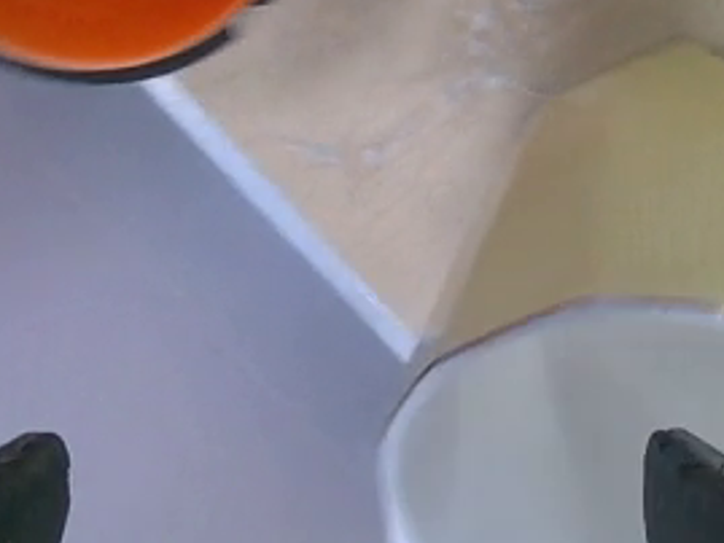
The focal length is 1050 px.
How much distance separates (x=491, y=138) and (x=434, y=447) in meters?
0.11

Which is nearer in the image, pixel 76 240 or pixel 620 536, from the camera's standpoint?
pixel 620 536

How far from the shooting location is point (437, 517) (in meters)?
0.17

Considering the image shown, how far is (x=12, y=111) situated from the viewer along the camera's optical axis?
273 mm

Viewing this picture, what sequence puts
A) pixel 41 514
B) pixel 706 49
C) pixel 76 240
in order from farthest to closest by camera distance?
pixel 76 240
pixel 706 49
pixel 41 514

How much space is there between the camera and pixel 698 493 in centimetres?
12.2

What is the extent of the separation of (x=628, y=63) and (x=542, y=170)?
58 mm

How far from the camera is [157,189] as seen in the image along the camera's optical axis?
291 mm

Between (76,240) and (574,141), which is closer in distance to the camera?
(574,141)

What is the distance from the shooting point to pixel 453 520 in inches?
6.90

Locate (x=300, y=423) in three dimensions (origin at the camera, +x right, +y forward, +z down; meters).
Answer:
(-0.017, 0.301, 0.044)

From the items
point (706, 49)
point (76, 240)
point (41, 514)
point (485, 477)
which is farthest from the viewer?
point (76, 240)

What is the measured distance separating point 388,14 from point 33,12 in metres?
0.09

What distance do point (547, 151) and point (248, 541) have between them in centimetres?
13.9

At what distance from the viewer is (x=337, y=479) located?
304 millimetres

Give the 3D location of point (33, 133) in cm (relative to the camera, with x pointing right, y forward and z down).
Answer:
(-8.5, 27.4, -3.6)

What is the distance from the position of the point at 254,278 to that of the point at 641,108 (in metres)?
0.15

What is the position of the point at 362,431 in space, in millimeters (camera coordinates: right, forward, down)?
(0, 316, 48)

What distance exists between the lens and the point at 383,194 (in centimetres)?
26.9

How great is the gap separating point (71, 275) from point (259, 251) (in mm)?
57

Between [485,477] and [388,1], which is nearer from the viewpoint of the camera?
[485,477]

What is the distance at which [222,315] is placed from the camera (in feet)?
0.96

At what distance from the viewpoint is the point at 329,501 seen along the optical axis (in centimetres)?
29.9
